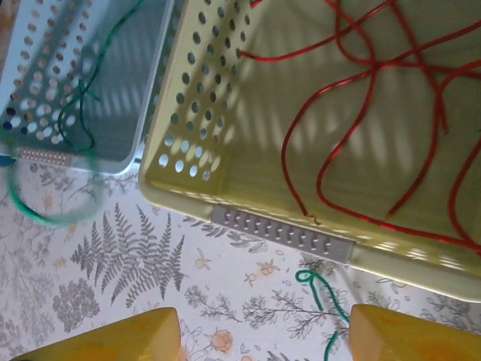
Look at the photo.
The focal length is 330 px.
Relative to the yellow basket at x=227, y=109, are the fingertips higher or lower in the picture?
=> Lower
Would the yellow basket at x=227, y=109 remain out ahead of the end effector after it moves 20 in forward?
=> No
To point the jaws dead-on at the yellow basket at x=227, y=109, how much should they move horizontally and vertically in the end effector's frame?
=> 1.1 in left; 0.8 in up
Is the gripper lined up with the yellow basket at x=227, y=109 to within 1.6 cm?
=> No
